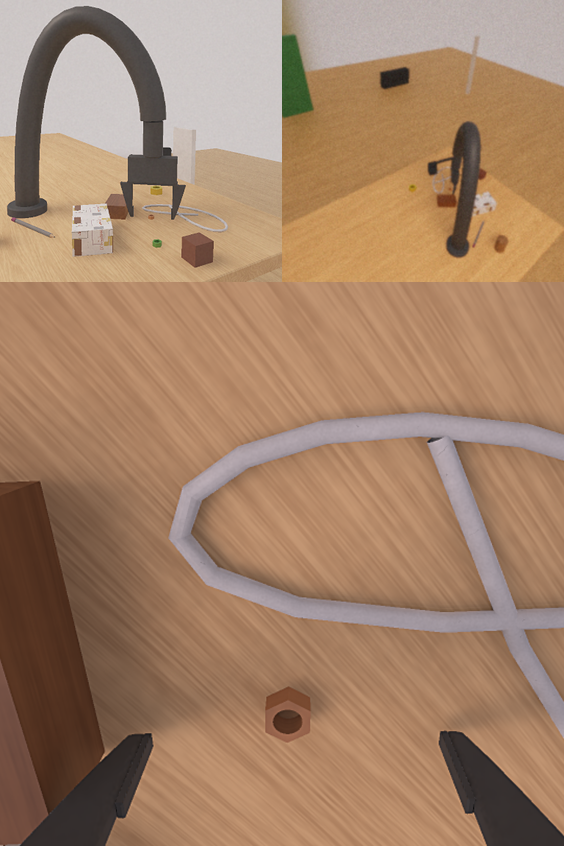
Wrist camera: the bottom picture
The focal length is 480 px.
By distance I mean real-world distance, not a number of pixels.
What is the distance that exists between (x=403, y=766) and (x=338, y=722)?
0.088 ft

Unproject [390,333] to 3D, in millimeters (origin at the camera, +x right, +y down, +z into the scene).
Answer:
(24, -52, 105)

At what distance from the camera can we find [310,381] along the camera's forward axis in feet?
0.360

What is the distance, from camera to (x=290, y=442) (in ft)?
0.359

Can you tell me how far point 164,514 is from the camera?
4.81 inches

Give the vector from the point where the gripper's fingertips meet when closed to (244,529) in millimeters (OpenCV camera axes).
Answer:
(-14, -60, -17)

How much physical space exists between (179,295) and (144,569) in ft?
0.214

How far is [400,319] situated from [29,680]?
0.116 meters

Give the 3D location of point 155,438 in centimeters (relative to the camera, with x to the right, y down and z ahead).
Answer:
(-3.0, -3.0, 11.6)

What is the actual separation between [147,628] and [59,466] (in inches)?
1.87

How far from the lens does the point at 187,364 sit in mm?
110

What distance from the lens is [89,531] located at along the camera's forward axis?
12.5cm

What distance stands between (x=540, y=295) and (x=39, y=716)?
148 millimetres

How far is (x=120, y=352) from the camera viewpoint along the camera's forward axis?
0.109m

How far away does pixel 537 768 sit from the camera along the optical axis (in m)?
0.147

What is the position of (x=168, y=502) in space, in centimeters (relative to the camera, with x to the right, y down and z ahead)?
(-2.8, -1.5, 12.1)

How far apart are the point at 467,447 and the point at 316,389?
0.128 ft

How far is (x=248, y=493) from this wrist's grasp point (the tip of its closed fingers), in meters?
0.073

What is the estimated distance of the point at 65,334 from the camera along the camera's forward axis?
109 millimetres

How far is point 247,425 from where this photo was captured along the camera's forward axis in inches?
4.48
